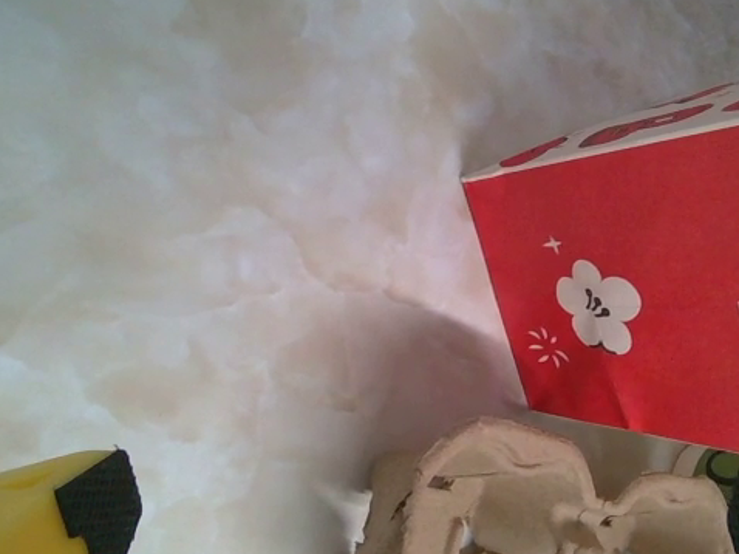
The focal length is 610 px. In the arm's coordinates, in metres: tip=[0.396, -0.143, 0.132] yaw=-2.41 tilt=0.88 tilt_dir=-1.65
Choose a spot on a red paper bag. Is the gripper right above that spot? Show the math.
Red paper bag: pixel (711, 259)
Spot straight below the gripper: (177, 407)
Error right in the image: about 0.118 m
Error up in the image: about 0.046 m
Image right, in the arm's axes = (cos(yaw), sin(yaw)) = (cos(-2.41), sin(-2.41)) = (-0.744, -0.668)
Image up, in the arm's axes = (-sin(yaw), cos(yaw)) = (0.668, -0.744)
Move = error right * image right + error up * image up = 0.118 * (-0.744, -0.668) + 0.046 * (0.668, -0.744) = (-0.057, -0.113) m
New position = tip + move = (0.396, -0.143) + (-0.057, -0.113) = (0.339, -0.256) m
Length of the move = sqrt((-0.057)^2 + (-0.113)^2) = 0.127 m
Lined up (within 0.02 m)? 0.127 >= 0.02, so no
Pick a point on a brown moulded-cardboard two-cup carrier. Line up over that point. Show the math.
Brown moulded-cardboard two-cup carrier: pixel (489, 530)
Spot straight below the gripper: (177, 407)
Error right in the image: about 0.123 m
Error up in the image: about -0.057 m
Image right, in the arm's axes = (cos(yaw), sin(yaw)) = (cos(-2.41), sin(-2.41)) = (-0.744, -0.668)
Image up, in the arm's axes = (-sin(yaw), cos(yaw)) = (0.668, -0.744)
Move = error right * image right + error up * image up = 0.123 * (-0.744, -0.668) + (-0.057) * (0.668, -0.744) = (-0.130, -0.040) m
New position = tip + move = (0.396, -0.143) + (-0.130, -0.040) = (0.266, -0.183) m
Length of the move = sqrt((-0.130)^2 + (-0.040)^2) = 0.136 m
Lined up to begin with (within 0.02 m)? 0.136 >= 0.02, so no
